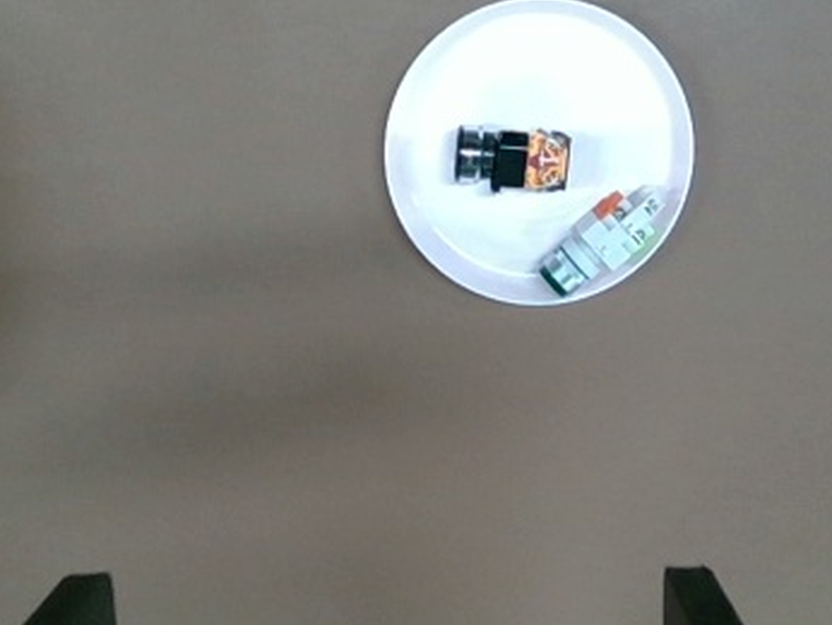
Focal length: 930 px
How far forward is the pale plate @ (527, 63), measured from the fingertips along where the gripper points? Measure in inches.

Approx. 16.3 inches.

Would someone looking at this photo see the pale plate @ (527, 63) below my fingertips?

No.

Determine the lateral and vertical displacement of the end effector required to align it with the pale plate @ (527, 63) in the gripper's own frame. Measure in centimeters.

Go 6.1 centimeters to the right and 12.4 centimeters up.

